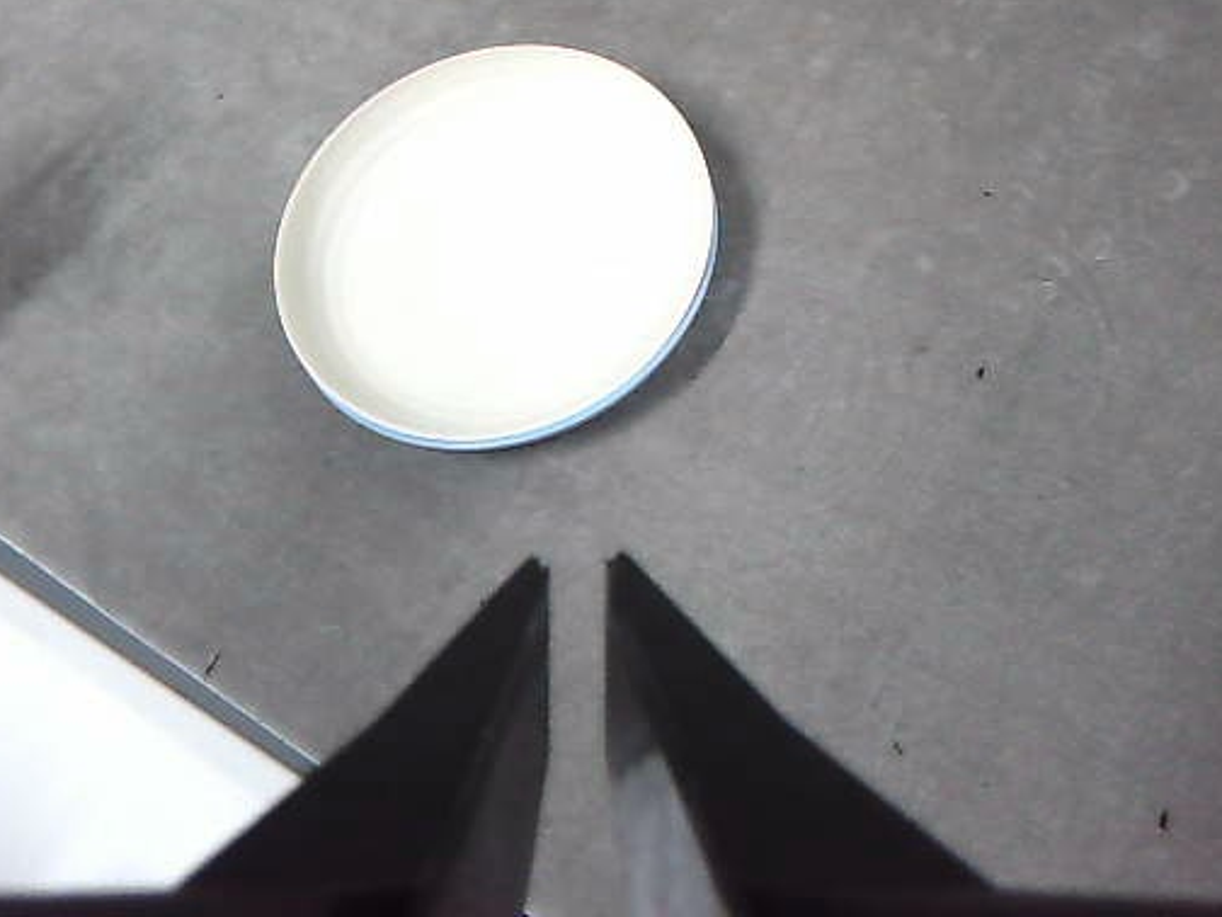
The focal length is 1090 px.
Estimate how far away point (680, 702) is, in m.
0.09
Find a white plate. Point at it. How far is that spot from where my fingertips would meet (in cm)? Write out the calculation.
Where the fingertips would meet: pixel (580, 593), depth ~ 12.3 cm
White plate: pixel (495, 255), depth ~ 50.5 cm
Forward = object depth - fingertip depth = 50.5 - 12.3 = 38.2 cm
Right of the fingertips ~ -3.6 cm
Down from the fingertips ~ -6.4 cm
Straight-line distance = sqrt(forward**2 + right**2 + down**2) = sqrt(38.2**2 + (-3.6)**2 + (-6.4)**2) = 38.9 cm
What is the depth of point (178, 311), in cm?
54.5
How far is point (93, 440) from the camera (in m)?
0.52
